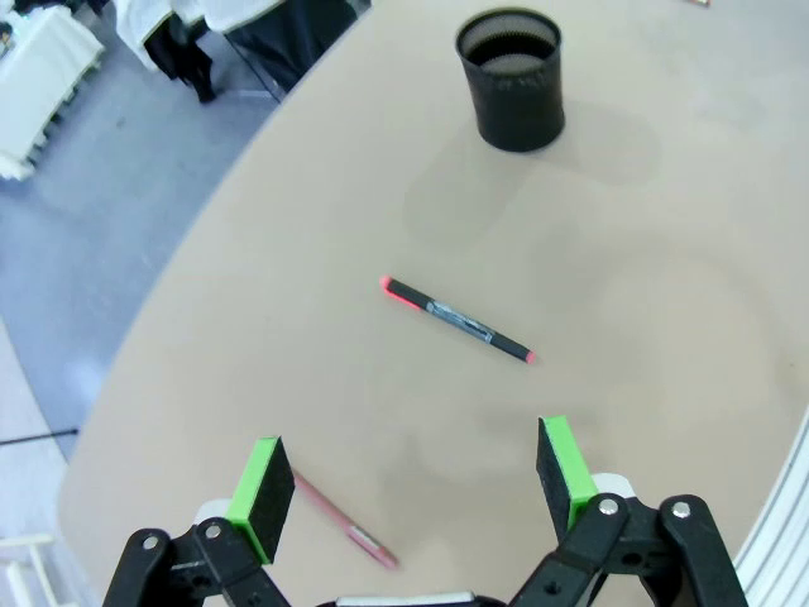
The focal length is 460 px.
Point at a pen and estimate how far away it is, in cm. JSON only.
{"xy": [397, 290], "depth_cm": 37.1}
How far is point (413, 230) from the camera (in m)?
0.39
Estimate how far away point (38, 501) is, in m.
1.69
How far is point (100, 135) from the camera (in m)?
2.38
